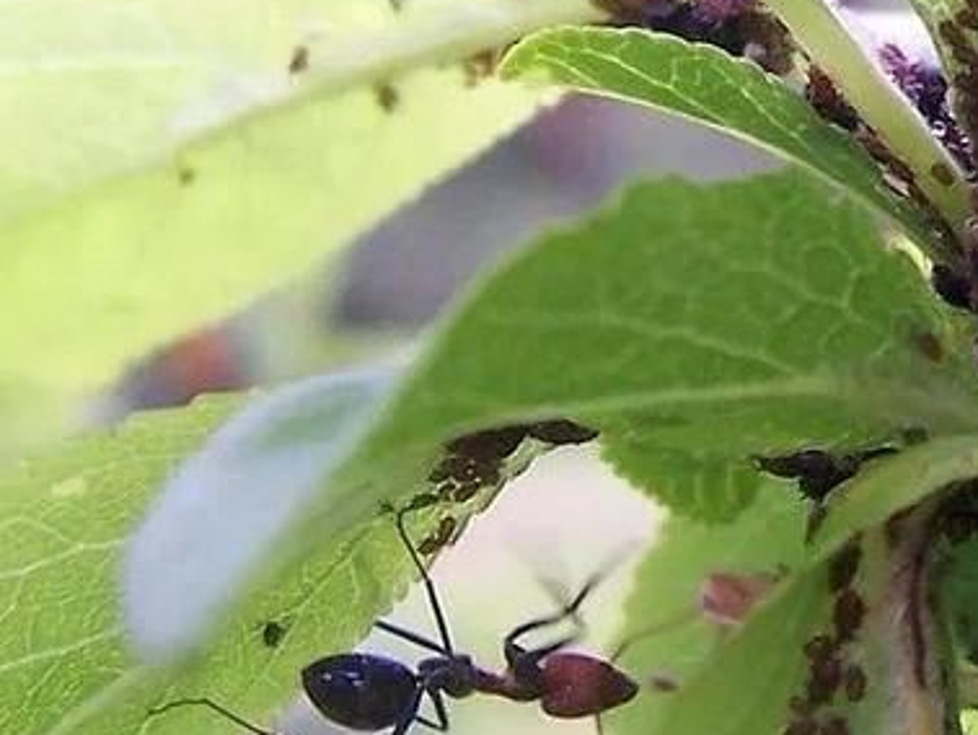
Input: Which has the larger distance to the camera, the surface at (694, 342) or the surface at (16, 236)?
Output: the surface at (16, 236)
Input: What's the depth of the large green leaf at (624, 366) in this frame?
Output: 3.0 inches
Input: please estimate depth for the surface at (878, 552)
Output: 3.4 inches
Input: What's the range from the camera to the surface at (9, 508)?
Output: 3.6 inches
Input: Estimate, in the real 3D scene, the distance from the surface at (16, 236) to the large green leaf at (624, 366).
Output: 1.3 inches
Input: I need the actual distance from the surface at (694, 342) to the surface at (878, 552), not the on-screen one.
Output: 0.4 inches
